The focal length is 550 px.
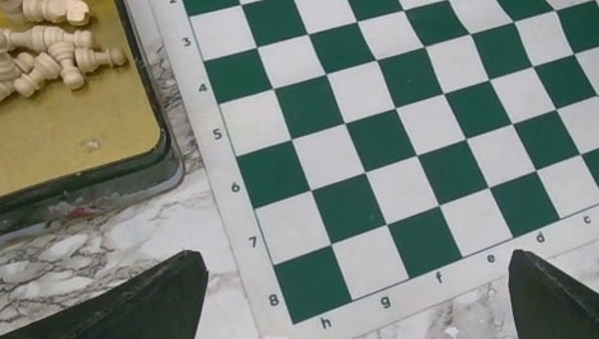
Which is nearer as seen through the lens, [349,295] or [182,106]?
[349,295]

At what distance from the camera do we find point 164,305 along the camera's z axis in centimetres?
12.4

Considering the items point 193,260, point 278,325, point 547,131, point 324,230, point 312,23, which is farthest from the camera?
point 312,23

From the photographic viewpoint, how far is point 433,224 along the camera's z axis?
13.44 inches

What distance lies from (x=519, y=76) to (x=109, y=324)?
0.355 m

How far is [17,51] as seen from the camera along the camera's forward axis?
385 millimetres

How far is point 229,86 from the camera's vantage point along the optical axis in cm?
37.8

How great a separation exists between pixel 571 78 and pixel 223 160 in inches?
10.05

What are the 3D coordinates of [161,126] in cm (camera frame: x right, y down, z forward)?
(-7.2, -2.3, 30.9)

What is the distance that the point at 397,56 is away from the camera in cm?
38.8

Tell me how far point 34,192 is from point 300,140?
5.95 inches

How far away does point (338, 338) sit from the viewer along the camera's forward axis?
31.5cm

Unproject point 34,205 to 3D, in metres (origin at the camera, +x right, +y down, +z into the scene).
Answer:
(-0.135, 0.019, 0.305)

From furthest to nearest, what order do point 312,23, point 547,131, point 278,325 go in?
1. point 312,23
2. point 547,131
3. point 278,325

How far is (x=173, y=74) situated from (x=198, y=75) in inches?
0.65

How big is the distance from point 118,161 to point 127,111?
7.5 centimetres

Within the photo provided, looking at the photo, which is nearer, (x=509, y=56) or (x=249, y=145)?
(x=249, y=145)

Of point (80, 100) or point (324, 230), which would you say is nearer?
point (324, 230)

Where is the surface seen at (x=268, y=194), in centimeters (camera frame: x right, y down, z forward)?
(-1.8, 1.6, 34.9)

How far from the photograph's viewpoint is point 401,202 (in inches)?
13.65

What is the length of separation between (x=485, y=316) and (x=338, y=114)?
6.33 inches

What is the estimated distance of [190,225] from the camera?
1.123ft

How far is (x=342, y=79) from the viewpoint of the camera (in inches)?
14.96
